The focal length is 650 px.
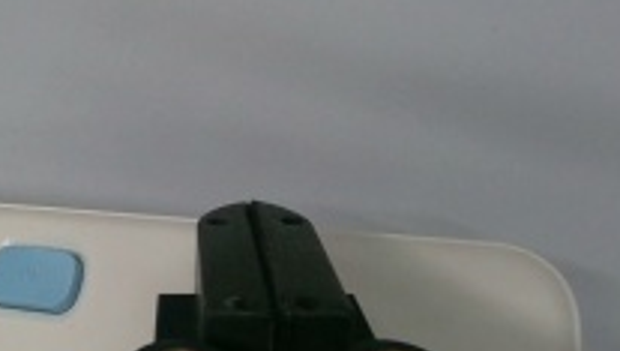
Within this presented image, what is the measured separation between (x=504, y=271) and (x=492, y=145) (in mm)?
47

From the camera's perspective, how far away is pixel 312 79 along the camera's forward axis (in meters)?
0.164

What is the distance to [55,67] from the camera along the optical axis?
17.1 centimetres

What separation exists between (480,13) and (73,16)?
0.107m

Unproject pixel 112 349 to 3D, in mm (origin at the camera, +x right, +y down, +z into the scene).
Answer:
(-33, 29, 105)

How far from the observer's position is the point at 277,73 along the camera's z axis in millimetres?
165

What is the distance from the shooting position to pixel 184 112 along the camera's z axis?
0.529ft

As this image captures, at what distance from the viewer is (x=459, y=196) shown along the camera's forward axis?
0.487ft

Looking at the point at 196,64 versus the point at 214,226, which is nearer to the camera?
the point at 214,226

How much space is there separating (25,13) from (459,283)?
14.2cm

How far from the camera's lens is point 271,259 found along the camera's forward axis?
0.280 ft

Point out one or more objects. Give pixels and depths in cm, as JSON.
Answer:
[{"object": "power strip", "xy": [474, 301], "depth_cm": 11.1}]

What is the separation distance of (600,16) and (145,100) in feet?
0.358

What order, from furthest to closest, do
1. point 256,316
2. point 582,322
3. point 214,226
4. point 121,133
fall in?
point 121,133, point 582,322, point 214,226, point 256,316

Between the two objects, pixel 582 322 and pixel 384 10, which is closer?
pixel 582 322

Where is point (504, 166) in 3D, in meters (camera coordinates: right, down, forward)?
(0.041, -0.002, 0.151)

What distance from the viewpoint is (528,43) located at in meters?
0.166

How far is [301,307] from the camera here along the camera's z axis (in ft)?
0.250
